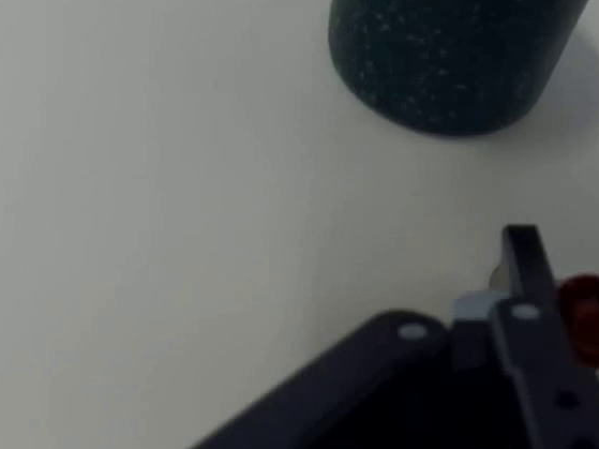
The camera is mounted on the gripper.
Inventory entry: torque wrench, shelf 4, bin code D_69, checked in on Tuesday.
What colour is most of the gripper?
Most of the gripper is black.
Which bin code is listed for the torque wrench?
Bin code D_69
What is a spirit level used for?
A spirit level is used to check whether a surface is perfectly horizontal or vertical.
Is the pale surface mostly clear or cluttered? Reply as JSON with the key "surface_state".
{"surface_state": "mostly clear"}
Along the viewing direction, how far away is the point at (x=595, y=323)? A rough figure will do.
146 millimetres
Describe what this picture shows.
A dark, speckled, rounded object sits on a pale surface, with a black gripper and a partly visible red item at the lower right.
